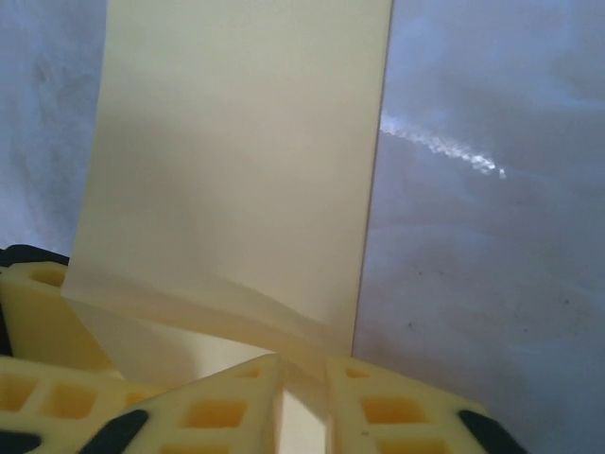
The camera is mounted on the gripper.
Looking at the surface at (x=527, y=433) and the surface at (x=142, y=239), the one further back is the surface at (x=142, y=239).
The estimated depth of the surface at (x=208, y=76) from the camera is 10.8 centimetres.
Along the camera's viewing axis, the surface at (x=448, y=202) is 7.9 centimetres out.
